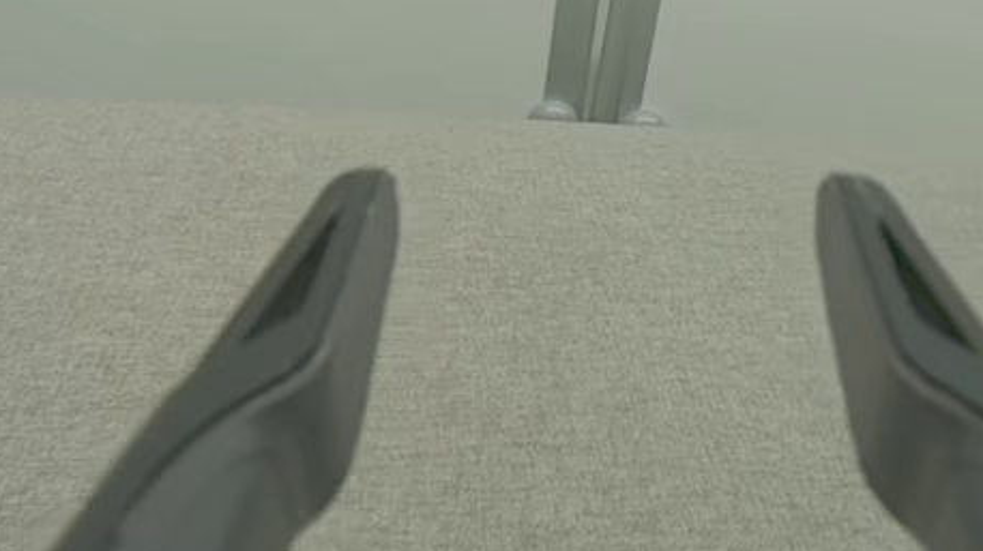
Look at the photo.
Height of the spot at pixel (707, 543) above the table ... 0 mm.
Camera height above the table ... 214 mm.
